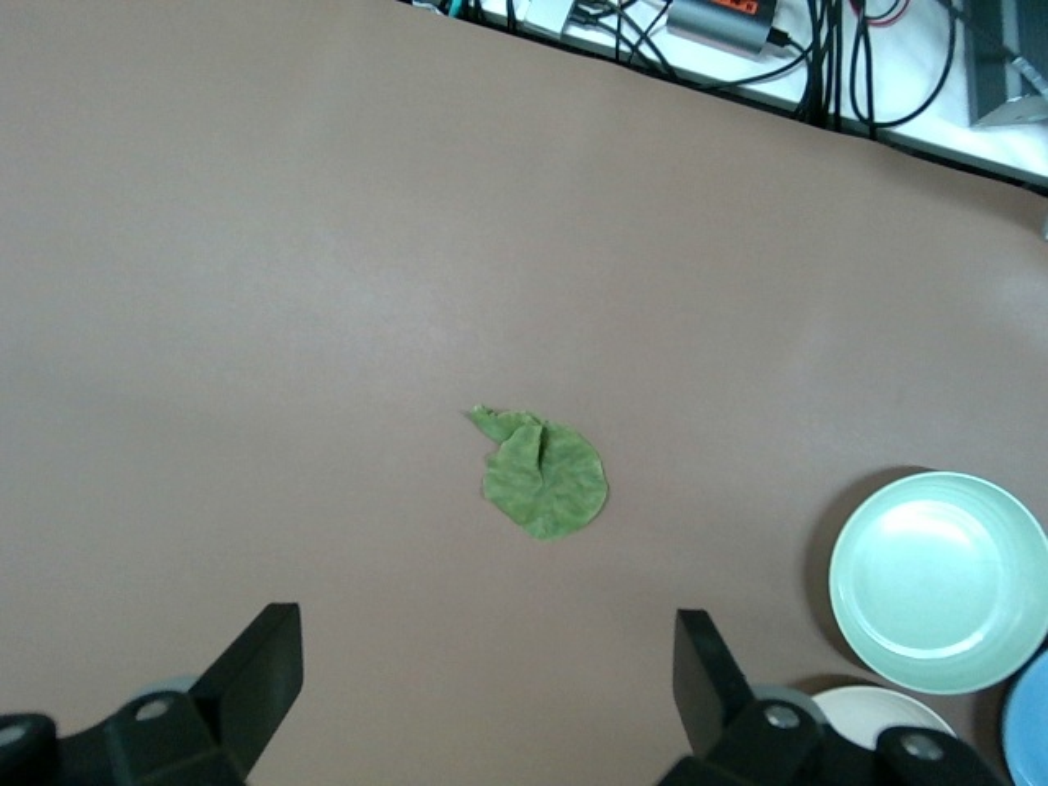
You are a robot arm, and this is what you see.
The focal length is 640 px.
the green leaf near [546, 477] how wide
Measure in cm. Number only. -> 11.1
